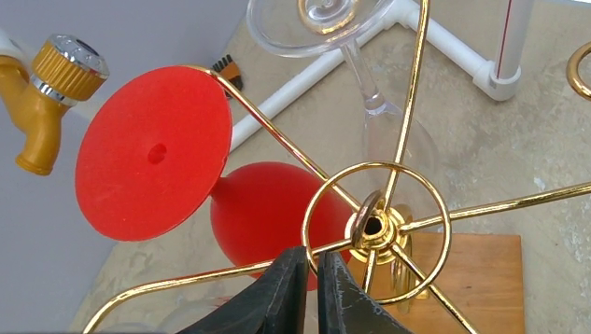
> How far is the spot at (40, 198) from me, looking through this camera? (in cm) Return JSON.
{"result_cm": 49.4}
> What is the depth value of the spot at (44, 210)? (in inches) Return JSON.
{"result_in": 19.7}
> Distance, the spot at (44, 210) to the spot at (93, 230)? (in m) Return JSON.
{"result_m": 0.076}
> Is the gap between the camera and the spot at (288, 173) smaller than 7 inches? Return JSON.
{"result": false}
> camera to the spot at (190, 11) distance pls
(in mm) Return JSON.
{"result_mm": 591}
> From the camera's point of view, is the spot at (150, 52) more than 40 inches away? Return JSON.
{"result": false}
